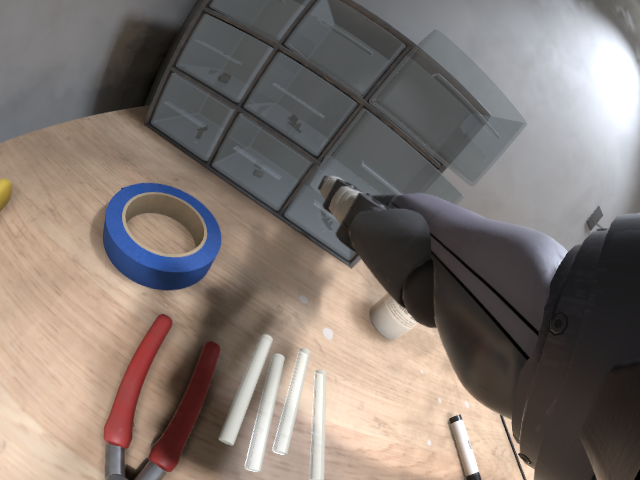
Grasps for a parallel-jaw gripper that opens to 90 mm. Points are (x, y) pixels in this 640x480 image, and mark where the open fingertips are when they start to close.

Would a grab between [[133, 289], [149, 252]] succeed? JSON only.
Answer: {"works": true}

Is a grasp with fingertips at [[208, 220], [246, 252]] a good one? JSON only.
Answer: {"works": false, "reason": "finger_hits_object"}

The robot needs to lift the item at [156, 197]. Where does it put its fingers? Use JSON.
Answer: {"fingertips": [[97, 212], [136, 227]]}

